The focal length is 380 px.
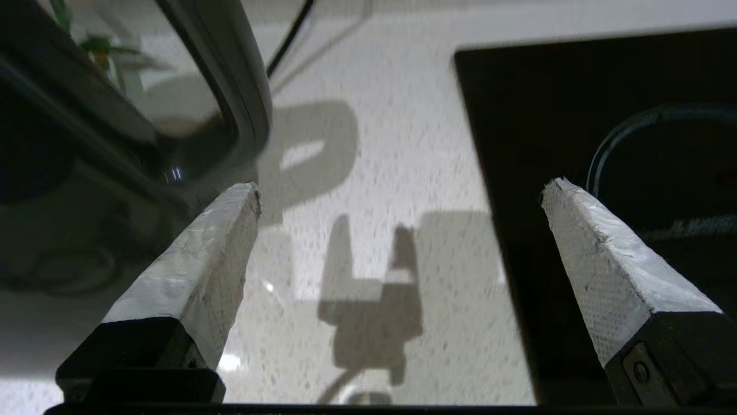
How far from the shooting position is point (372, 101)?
11.20 inches

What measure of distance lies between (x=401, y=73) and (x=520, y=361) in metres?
0.22

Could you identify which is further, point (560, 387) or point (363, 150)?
point (363, 150)

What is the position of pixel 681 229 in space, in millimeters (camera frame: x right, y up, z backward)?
(199, -11, -237)

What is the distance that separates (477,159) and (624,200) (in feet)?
0.33

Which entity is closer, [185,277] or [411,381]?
[185,277]

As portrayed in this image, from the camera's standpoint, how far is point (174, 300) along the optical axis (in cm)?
7.9

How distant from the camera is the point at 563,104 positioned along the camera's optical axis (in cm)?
27.9

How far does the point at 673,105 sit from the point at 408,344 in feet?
0.88

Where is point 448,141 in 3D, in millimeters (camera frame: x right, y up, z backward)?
(56, 51, -269)

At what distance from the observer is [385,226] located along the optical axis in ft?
0.79

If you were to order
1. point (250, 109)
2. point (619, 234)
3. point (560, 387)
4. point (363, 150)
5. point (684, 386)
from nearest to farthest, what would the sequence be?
point (684, 386), point (619, 234), point (250, 109), point (560, 387), point (363, 150)

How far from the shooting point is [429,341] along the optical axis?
0.697ft

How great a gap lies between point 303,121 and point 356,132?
41mm

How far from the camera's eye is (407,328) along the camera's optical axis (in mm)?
216

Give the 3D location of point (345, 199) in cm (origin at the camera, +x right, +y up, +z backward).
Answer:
(-1.7, 0.8, -25.0)

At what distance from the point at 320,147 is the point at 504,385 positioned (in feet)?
0.62

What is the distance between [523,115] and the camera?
0.901ft

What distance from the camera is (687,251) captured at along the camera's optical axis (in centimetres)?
23.1

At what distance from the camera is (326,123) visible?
0.28 m

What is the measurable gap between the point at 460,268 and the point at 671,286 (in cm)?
15.2

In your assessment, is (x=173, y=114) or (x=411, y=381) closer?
(x=411, y=381)

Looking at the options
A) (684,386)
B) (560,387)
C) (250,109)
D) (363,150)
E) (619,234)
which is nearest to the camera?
(684,386)
